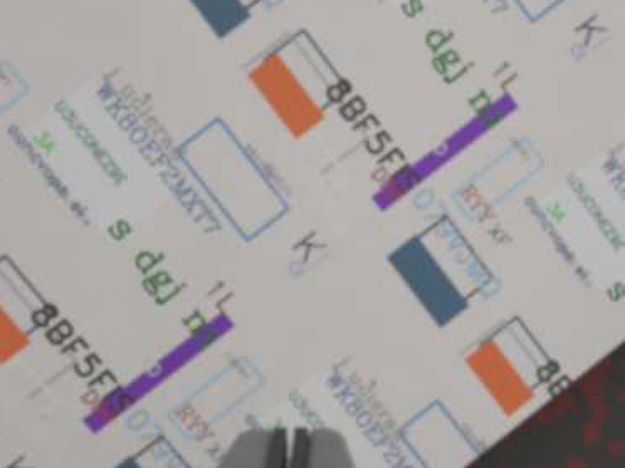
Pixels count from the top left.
[request] Between the book at [194, 187] and the spot at pixel [556, 421], what's closest to the camera?
[reply] Going with the book at [194, 187].
[request] Guess how far the spot at pixel [483, 272] is from the lens. No need to be exact.
[reply] Depth: 123 millimeters.
[request] Estimate depth: the spot at pixel [483, 338]. No need to be exact.
[reply] Maybe 123 millimeters.
[request] Estimate the camera's range to the spot at pixel [231, 332]. No need to be exact.
[reply] I'd say 121 millimeters.
[request] The spot at pixel [336, 274] — depth? No need to be exact.
[reply] The depth is 121 millimeters.
[request] What is the true 3D distance from the book at [194, 187] to the spot at pixel [419, 124]? No need to be exact.
[reply] 36 millimeters or so.
[request] What's the camera depth reading for the spot at pixel [10, 426]? No need to be exact.
[reply] Its depth is about 120 millimeters.
